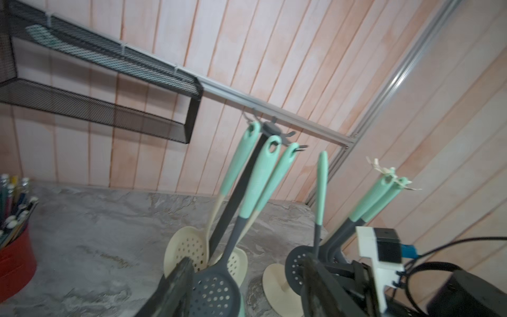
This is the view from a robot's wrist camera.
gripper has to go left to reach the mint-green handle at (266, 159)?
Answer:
no
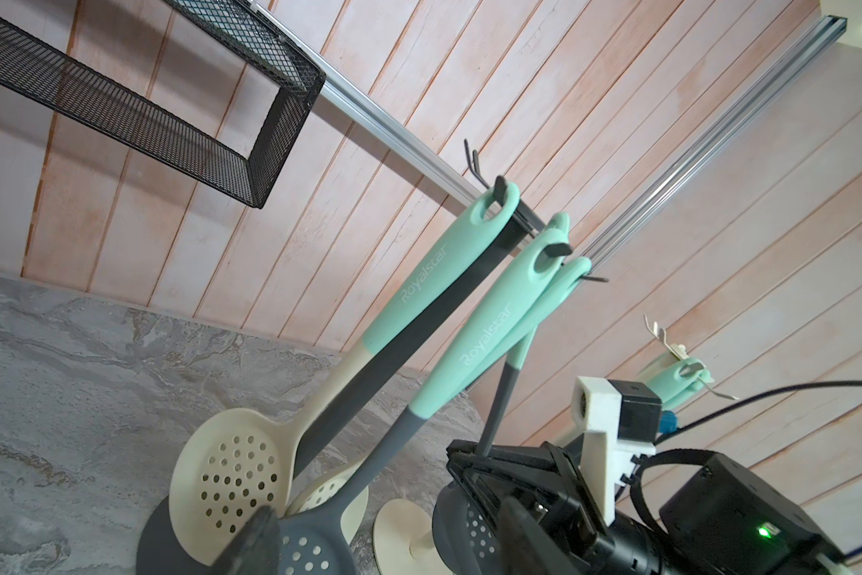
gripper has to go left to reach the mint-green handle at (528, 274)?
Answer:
no
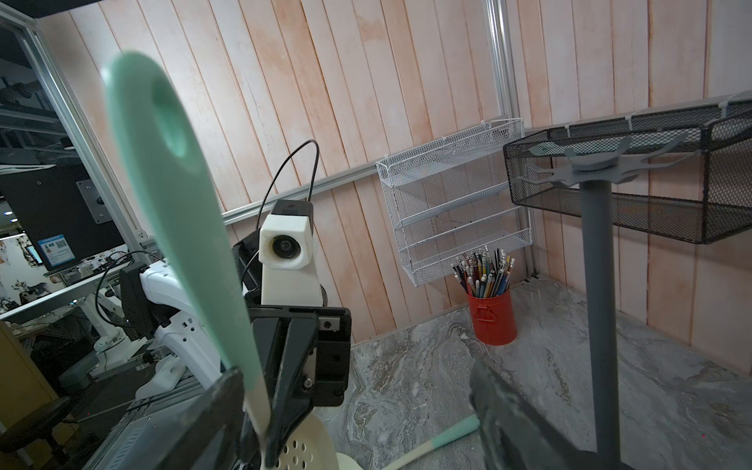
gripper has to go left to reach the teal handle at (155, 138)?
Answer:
yes
